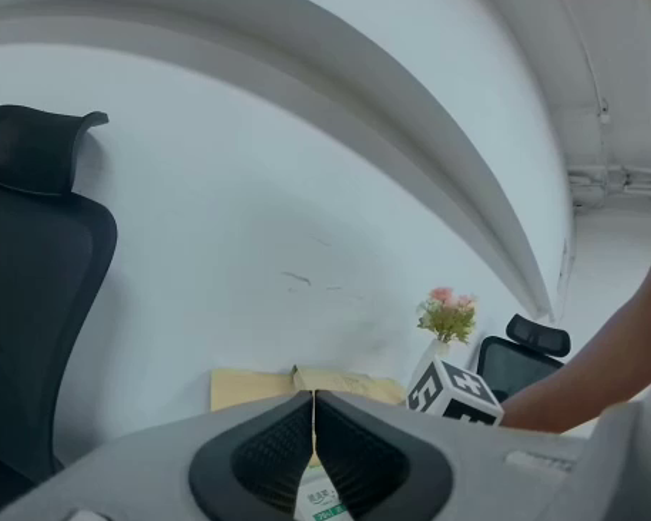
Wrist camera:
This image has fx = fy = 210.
In the real scene, point (x=190, y=219) and point (x=214, y=375) are separated by 33.1 centimeters, point to point.
From the viewpoint of this photo, point (x=214, y=375) is 39.2 centimeters away.
The z-distance from the camera to point (x=190, y=219) is 37.7 centimeters.
Measured from the camera, point (x=127, y=322) is 32.7 centimeters away.
The extra depth of point (x=402, y=272) over point (x=212, y=117) is 27.2 centimeters.
Seen from the camera, point (x=218, y=333) lies at a depth of 41.7 centimeters.
The camera is separated from point (x=408, y=249) by 64.6 centimeters.
